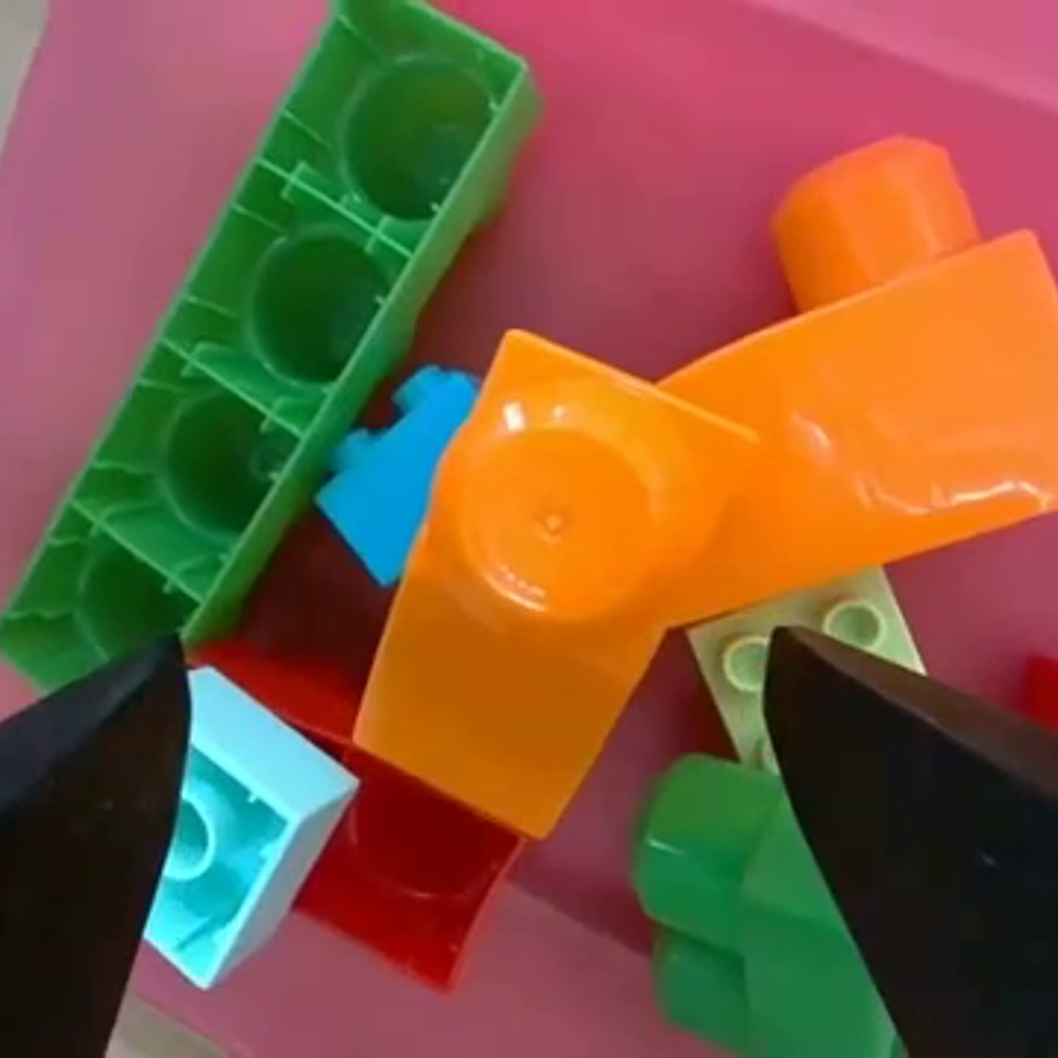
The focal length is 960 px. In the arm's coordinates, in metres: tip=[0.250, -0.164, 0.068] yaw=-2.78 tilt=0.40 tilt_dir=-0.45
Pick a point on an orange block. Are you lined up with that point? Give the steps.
Orange block: at (559, 589)
Spot straight below the gripper: (515, 670)
Error right in the image ≈ 0.008 m
Error up in the image ≈ 0.013 m
Image right, in the arm's axes = (cos(yaw), sin(yaw)) = (cos(-2.78), sin(-2.78)) = (-0.935, -0.354)
Image up, in the arm's axes = (-sin(yaw), cos(yaw)) = (0.354, -0.935)
Move = error right × image right + error up × image up = 0.008 × (-0.935, -0.354) + 0.013 × (0.354, -0.935) = (-0.003, -0.015) m
New position = tip + move = (0.250, -0.164) + (-0.003, -0.015) = (0.247, -0.179) m
Length of the move = √((-0.003)² + (-0.015)²) = 0.015 m
Lined up (within 0.02 m)? 0.015 < 0.02, so yes
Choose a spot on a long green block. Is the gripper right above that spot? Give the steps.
Long green block: at (268, 324)
Spot straight below the gripper: (515, 670)
Error right in the image ≈ -0.048 m
Error up in the image ≈ 0.048 m
Image right, in the arm's axes = (cos(yaw), sin(yaw)) = (cos(-2.78), sin(-2.78)) = (-0.935, -0.354)
Image up, in the arm's axes = (-sin(yaw), cos(yaw)) = (0.354, -0.935)
Move = error right × image right + error up × image up = -0.048 × (-0.935, -0.354) + 0.048 × (0.354, -0.935) = (0.062, -0.028) m
New position = tip + move = (0.250, -0.164) + (0.062, -0.028) = (0.312, -0.192) m
Length of the move = √(0.062² + (-0.028)²) = 0.068 m
Lined up (within 0.02 m)? 0.068 ≥ 0.02, so no
